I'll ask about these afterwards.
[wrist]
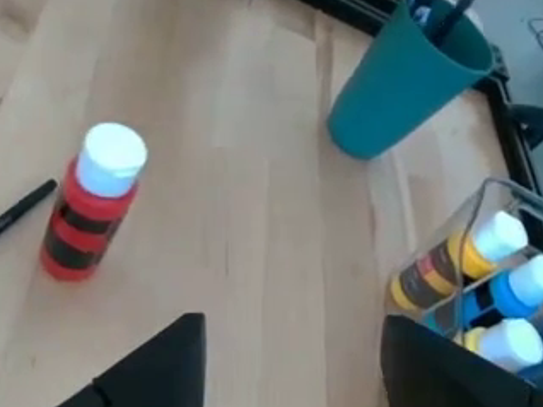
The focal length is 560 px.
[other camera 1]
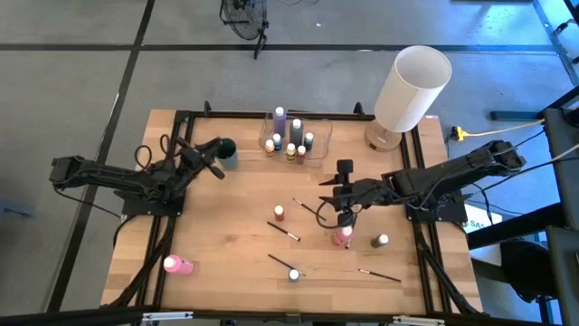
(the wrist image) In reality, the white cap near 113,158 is 1 in wide.
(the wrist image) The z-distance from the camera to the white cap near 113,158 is 9 in.
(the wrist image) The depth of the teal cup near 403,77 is 16 in.
